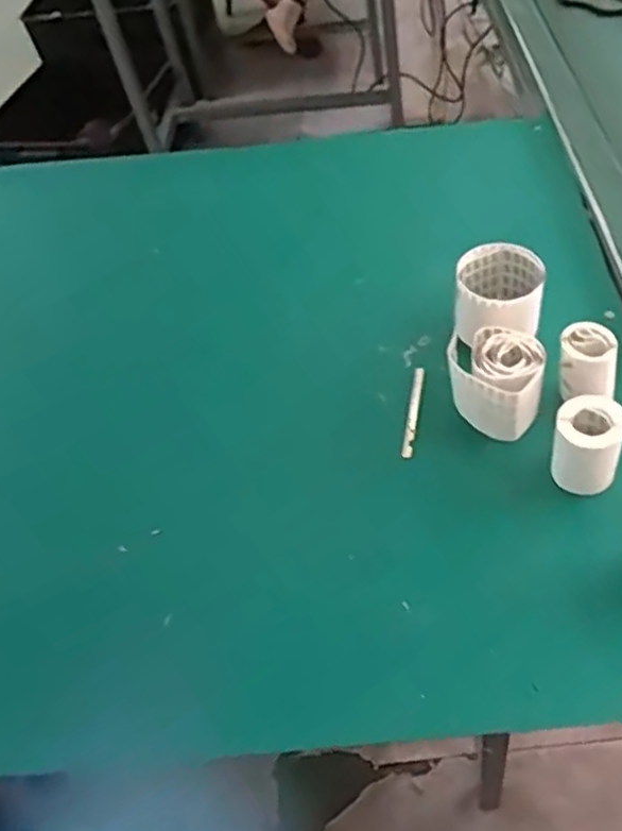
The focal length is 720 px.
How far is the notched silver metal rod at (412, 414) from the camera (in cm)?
53.2
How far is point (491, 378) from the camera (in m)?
0.487
